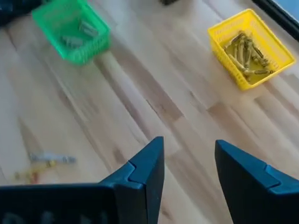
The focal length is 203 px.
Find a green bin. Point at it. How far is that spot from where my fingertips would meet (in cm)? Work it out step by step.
Where the fingertips would meet: pixel (195, 146), depth ≈ 10.9 cm
Green bin: pixel (72, 28), depth ≈ 48.8 cm
Forward = object depth - fingertip depth = 48.8 - 10.9 = 37.9 cm
Right of the fingertips ≈ -26.3 cm
Down from the fingertips ≈ -22.4 cm
Total distance = √(forward² + right² + down²) = √(37.9² + (-26.3)² + (-22.4)²) = 51.3 cm
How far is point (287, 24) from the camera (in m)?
0.47
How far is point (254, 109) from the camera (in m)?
0.42
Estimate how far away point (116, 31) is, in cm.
48.7
